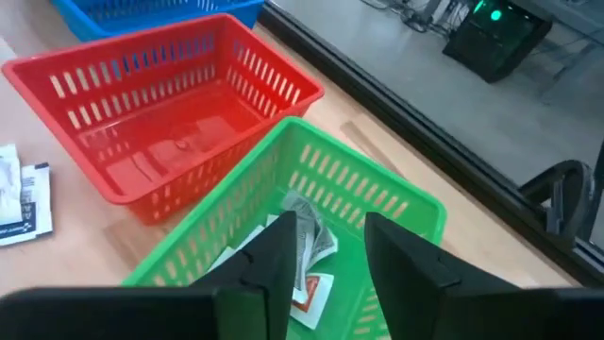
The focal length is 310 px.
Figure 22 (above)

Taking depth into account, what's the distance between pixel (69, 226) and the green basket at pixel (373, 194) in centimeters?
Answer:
Approximately 18.1 centimeters.
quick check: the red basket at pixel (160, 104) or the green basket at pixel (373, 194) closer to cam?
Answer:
The green basket.
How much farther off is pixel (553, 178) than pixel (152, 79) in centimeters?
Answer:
Approximately 5.3 centimeters.
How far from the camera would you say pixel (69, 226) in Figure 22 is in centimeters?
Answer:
Approximately 17.6 centimeters.
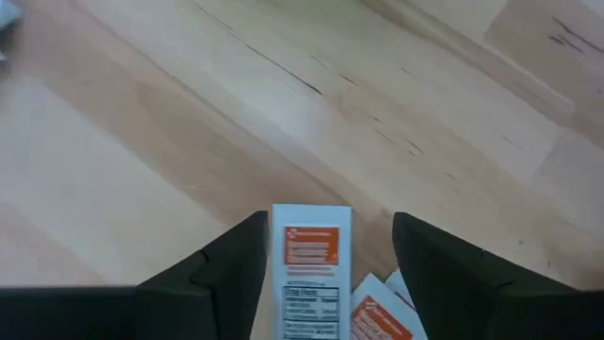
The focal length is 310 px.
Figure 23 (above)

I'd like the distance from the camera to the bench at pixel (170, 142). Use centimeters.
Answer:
Approximately 13.1 centimeters.
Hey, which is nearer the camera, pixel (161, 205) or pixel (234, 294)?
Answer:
Pixel (234, 294).
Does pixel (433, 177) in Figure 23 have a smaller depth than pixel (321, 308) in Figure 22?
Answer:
Yes.
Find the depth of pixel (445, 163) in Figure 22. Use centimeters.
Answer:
Approximately 27.9 centimeters.
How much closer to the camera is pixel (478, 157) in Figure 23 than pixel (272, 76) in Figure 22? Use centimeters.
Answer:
10.5 centimeters.
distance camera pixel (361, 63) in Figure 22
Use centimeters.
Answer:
Approximately 206.1 centimeters.
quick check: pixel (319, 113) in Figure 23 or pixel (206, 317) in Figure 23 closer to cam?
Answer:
Pixel (206, 317) in Figure 23.
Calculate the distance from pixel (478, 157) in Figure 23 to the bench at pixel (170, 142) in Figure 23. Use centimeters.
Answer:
Approximately 13.4 centimeters.
